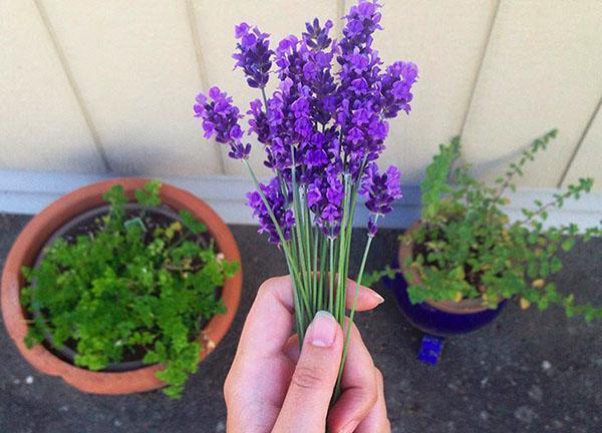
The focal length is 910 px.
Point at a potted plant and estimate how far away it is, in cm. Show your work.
Position in the image: (481, 249)
Edges: (396, 291), (591, 186)
Size in pixels = √((591 − 396)² + (291 − 186)²) = 221 px
Physical size ≈ 31.8 cm
Depth = focal length × physical size ÷ size in pixels = 910 × 31.8 ÷ 221 = 130.9 cm
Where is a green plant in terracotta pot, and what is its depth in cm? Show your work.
Position in the image: (127, 287)
Edges: (29, 317), (236, 263)
Size in pixels = √((236 − 29)² + (317 − 263)²) = 214 px
Physical size ≈ 30.2 cm
Depth = focal length × physical size ÷ size in pixels = 910 × 30.2 ÷ 214 = 128.4 cm
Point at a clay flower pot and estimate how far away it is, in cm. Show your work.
Position in the image: (439, 309)
Edges: (397, 276), (476, 329)
Size in pixels = √((476 − 397)² + (329 − 276)²) = 95 px
Physical size ≈ 14.0 cm
Depth = focal length × physical size ÷ size in pixels = 910 × 14.0 ÷ 95 = 134.1 cm
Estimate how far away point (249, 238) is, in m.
1.553
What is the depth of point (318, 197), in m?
0.886
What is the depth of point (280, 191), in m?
0.928
